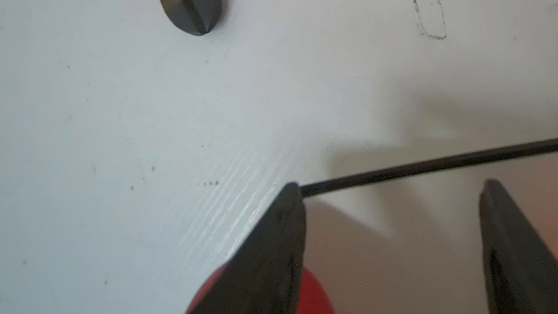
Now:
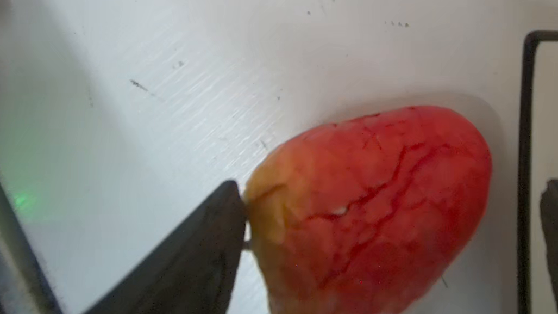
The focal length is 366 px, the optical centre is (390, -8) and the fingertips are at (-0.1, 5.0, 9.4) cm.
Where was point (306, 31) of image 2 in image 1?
[130, 207]
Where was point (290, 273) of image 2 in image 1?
out of view
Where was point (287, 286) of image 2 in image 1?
out of view
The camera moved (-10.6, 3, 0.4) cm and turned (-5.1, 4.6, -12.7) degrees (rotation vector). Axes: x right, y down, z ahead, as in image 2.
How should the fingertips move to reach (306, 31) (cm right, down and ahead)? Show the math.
In image 1: (130, 207)
Lens distortion: small
Without the rotation = (130, 207) rotated by (5.1, -4.6, 12.7) degrees = (56, 112)
Shift in x = 56 - 306 = -250 px
Pixels from centre = 56 - 390 = -334 px
Depth = (focal length · move right - pixels from centre · move ahead) / shift = (366 · (-10.6) - (-334) · 0.4) / (-250) = (-3879.6 - (-133.6)) / (-250) = -3746 / (-250) = 15.0 cm
Right of the camera = (x - centre x) · depth / focal length = (306 - 390) · 15.0 / 366 = -3.4 cm
Down from the camera = (y - centre y) · depth / focal length = (31 - (-8)) · 15.0 / 366 = 1.6 cm
From the fingertips = (right, down, depth) - fingertips = (-3.4, 1.6, 15.0) - (-0.1, 5.0, 9.4) = (-3.3, -3.4, 5.6) cm
Is that point where the fingertips would close? no
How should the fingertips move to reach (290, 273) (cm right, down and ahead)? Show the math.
In image 1: out of view, so can't triangulate
Estimated depth ≈ 8.6 cm
Right of the camera ≈ -2.4 cm
Down from the camera ≈ 6.2 cm
From the fingertips = (right, down, depth) - fingertips = (-2.4, 6.2, 8.6) - (-0.1, 5.0, 9.4) = (-2.3, 1.2, -0.8) cm
Is that point where the fingertips would close? maybe
